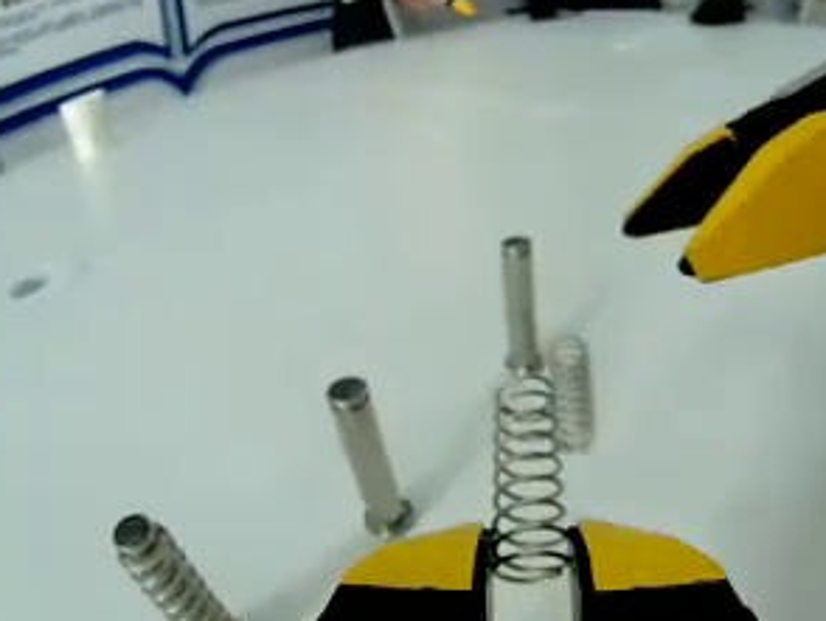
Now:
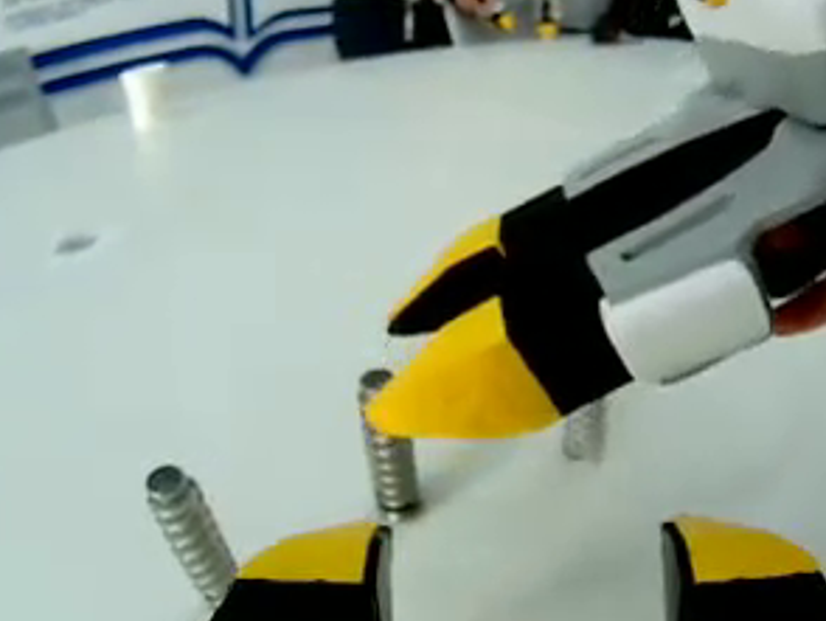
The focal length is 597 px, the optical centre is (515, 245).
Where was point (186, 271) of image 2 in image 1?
[141, 299]
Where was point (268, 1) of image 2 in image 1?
[202, 16]
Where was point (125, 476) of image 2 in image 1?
[100, 525]
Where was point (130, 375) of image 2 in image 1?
[95, 416]
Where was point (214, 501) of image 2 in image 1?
[195, 541]
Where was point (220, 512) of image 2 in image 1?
[202, 552]
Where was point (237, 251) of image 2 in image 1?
[190, 272]
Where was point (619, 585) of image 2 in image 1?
hidden
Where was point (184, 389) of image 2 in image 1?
[150, 424]
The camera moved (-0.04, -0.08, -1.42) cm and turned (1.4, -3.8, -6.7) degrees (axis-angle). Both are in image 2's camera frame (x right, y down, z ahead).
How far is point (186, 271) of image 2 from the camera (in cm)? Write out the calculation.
Same point in image 1: (141, 299)
Lens distortion: too large to triangulate
Estimated depth ≈ 34.6 cm
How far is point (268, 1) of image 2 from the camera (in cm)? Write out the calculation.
Same point in image 1: (202, 16)
Lens distortion: too large to triangulate
Estimated depth ≈ 207.3 cm
